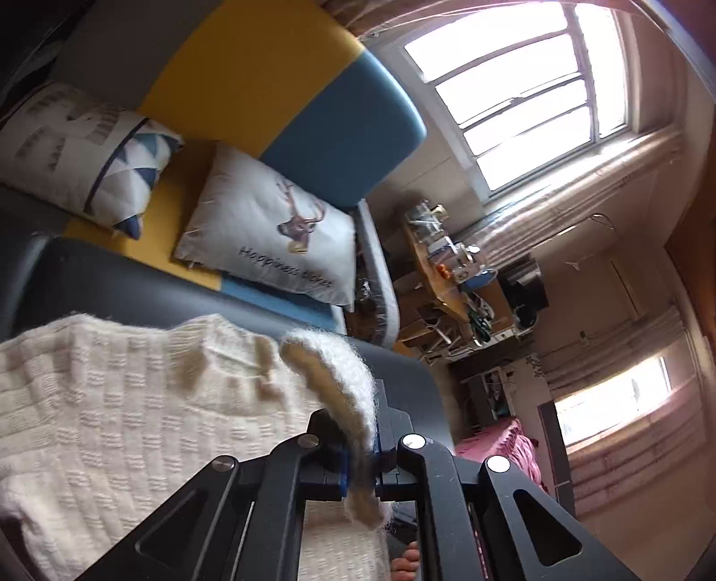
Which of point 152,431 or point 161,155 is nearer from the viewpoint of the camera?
point 152,431

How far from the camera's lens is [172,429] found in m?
0.195

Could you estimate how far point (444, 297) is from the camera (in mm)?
1175

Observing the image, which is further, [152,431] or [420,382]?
[420,382]

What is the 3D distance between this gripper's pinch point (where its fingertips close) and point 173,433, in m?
0.195

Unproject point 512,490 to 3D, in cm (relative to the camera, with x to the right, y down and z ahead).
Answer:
(3.9, 4.5, 5.1)

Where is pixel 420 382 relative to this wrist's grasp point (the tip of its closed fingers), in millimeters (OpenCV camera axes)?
(166, 144, 556)

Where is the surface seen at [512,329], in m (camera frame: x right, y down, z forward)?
(1.264, 0.127, 1.985)

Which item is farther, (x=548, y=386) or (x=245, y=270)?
(x=548, y=386)

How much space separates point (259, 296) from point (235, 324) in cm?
31.5

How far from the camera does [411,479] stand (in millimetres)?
67

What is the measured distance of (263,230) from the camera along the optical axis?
573mm

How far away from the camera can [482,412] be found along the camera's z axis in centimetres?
238.8

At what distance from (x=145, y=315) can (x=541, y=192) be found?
1.729 metres

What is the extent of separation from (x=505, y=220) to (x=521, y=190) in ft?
0.865

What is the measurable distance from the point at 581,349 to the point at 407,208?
7.811 feet

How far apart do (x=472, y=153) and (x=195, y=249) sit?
1281 millimetres

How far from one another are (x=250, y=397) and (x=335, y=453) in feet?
0.798

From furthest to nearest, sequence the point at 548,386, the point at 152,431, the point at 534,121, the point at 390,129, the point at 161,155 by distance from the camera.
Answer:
the point at 548,386, the point at 534,121, the point at 390,129, the point at 161,155, the point at 152,431

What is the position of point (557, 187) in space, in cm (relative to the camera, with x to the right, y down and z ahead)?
(111.7, -70.0, 111.0)

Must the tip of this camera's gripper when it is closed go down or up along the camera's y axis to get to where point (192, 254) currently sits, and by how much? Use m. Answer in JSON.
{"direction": "up", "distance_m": 0.155}

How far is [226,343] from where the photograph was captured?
290 mm

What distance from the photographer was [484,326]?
1776mm

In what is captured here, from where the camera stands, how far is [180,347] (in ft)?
0.754

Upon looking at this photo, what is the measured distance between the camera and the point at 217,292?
328 mm

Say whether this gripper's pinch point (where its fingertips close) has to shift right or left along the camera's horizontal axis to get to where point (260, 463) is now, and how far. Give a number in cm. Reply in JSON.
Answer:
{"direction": "left", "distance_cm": 2.9}

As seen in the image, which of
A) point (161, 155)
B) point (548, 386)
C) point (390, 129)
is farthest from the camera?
point (548, 386)
